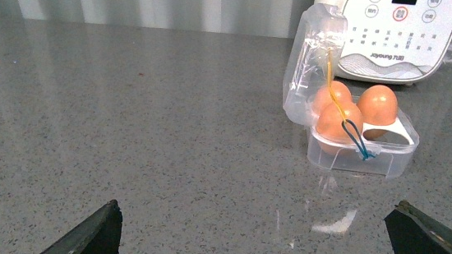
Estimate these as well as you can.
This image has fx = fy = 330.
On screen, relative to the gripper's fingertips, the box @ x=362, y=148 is higher.
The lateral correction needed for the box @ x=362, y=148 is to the right.
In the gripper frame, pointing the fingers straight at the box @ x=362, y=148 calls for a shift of 118 mm to the right and 85 mm down.
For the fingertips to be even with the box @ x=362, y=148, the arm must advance 181 mm.
